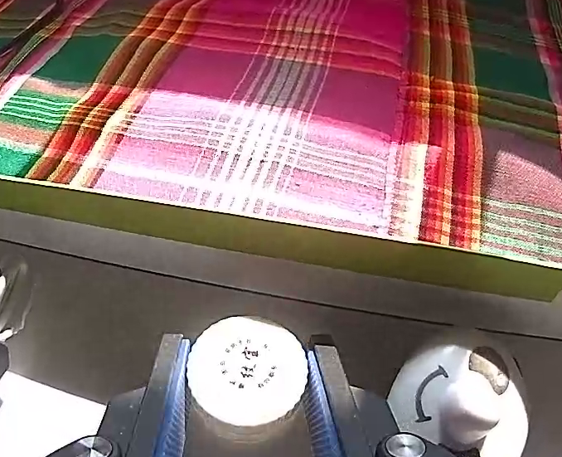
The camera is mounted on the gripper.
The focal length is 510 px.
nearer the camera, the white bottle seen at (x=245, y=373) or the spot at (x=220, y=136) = the white bottle seen at (x=245, y=373)
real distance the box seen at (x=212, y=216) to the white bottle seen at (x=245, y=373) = 37 millimeters
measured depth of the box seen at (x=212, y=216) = 118 millimeters
